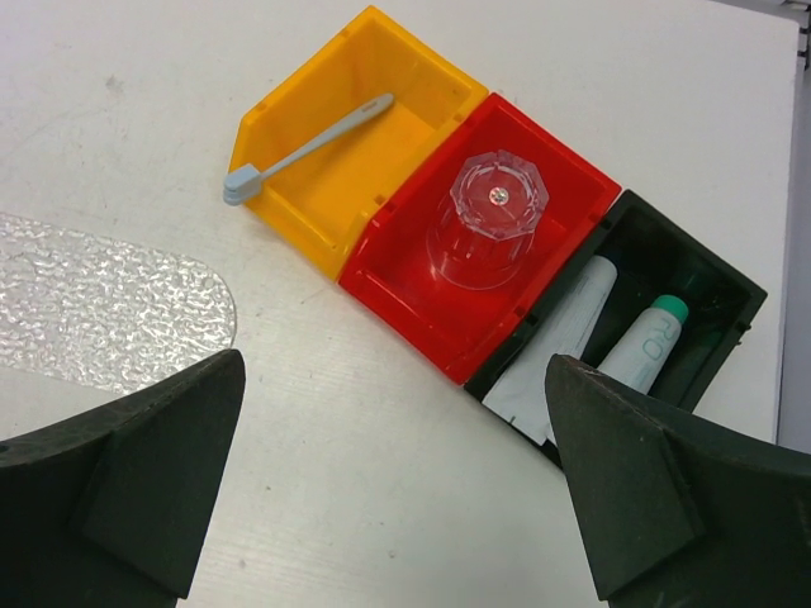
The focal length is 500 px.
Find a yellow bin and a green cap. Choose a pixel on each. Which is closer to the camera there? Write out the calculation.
Yellow bin: at (319, 202), depth ≈ 42.5 cm
Green cap: at (674, 304), depth ≈ 38.4 cm
Compare the depths: 38.4 < 42.5
Answer: green cap
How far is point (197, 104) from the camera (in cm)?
44.6
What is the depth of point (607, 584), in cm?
10.5
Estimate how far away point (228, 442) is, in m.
0.14
